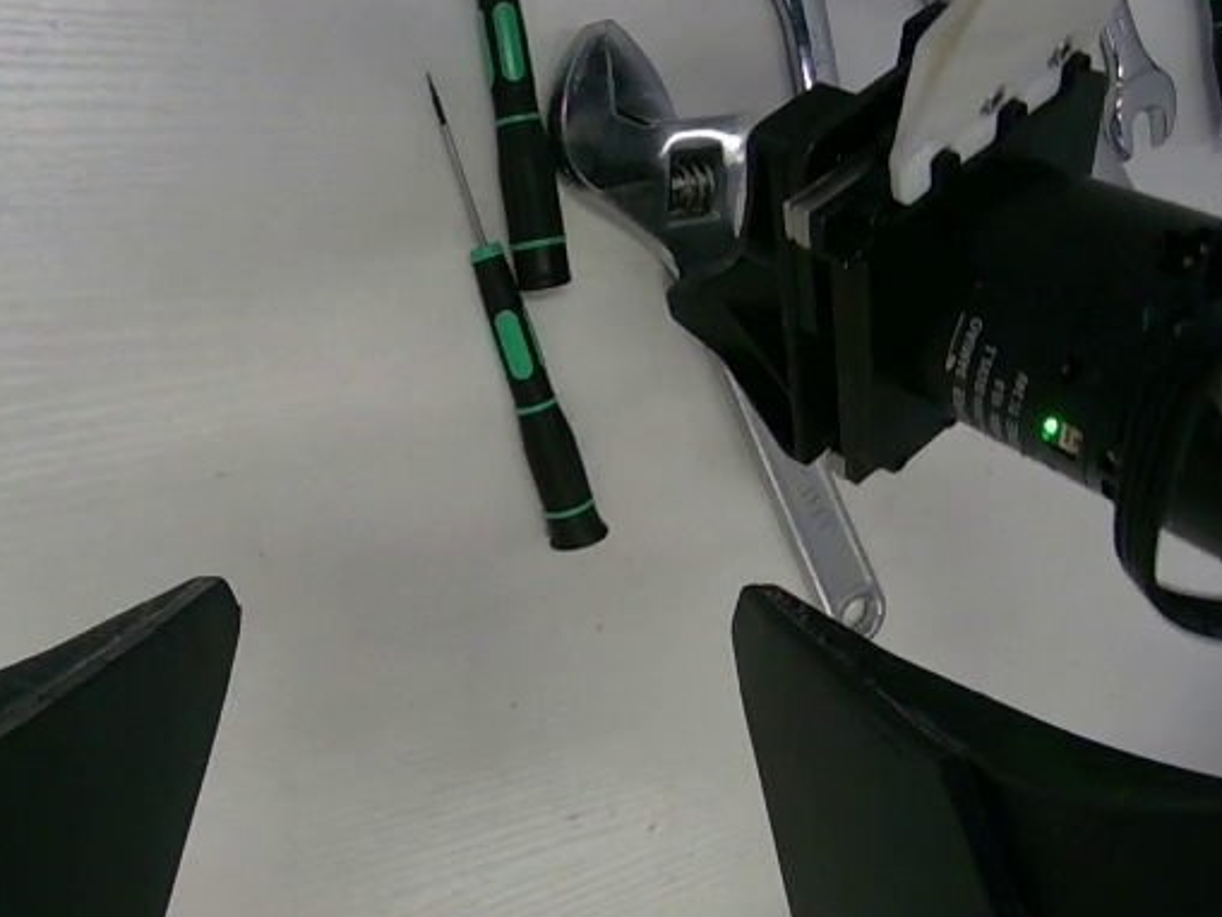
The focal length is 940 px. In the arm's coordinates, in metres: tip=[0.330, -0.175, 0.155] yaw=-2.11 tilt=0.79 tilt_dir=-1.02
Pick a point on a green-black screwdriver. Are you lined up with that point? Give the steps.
Green-black screwdriver: pixel (553, 450)
Spot straight below the gripper: (297, 467)
Error right in the picture: about 0.074 m
Error up in the picture: about 0.002 m
Picture right, in the arm's axes = (cos(yaw), sin(yaw)) = (cos(-2.11), sin(-2.11)) = (-0.513, -0.858)
Picture up, in the arm's axes = (-sin(yaw), cos(yaw)) = (0.858, -0.513)
Move = error right * picture right + error up * picture up = 0.074 * (-0.513, -0.858) + 0.002 * (0.858, -0.513) = (-0.036, -0.065) m
Goal = tip + move = (0.330, -0.175) + (-0.036, -0.065) = (0.294, -0.240) m
Length of the move = sqrt((-0.036)^2 + (-0.065)^2) = 0.074 m
Lined up (within 0.02 m)? 0.074 >= 0.02, so no
